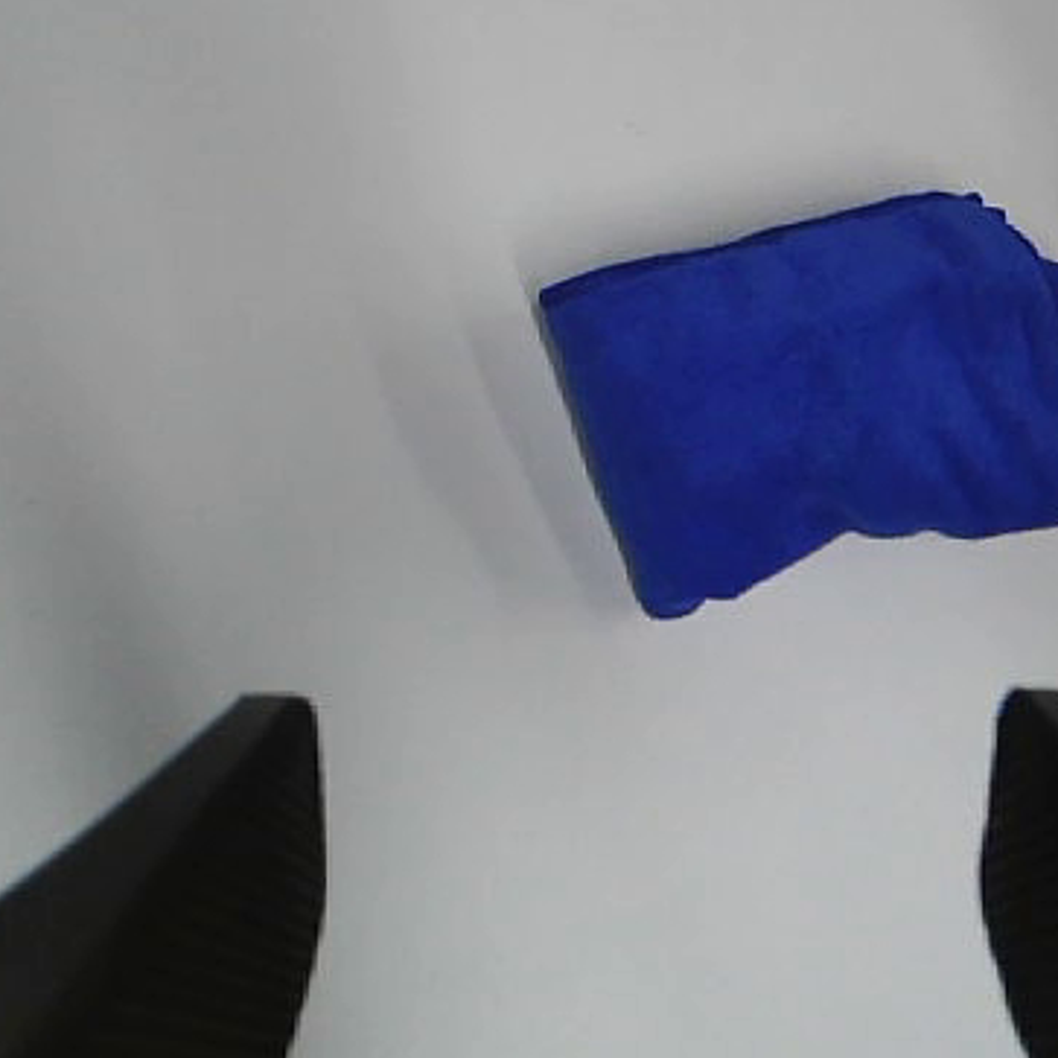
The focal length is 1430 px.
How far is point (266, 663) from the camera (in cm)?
41.1
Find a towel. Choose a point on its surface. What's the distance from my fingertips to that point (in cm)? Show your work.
Where the fingertips would meet: at (652, 795), depth ≈ 12.1 cm
Towel: at (849, 397), depth ≈ 42.5 cm
Forward = object depth - fingertip depth = 42.5 - 12.1 = 30.4 cm
Right of the fingertips ≈ 5.8 cm
Down from the fingertips ≈ -3.7 cm
Distance = √(forward² + right² + down²) = √(30.4² + 5.8² + (-3.7)²) = 31.2 cm
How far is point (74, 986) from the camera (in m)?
0.075
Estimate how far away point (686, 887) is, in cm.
43.3
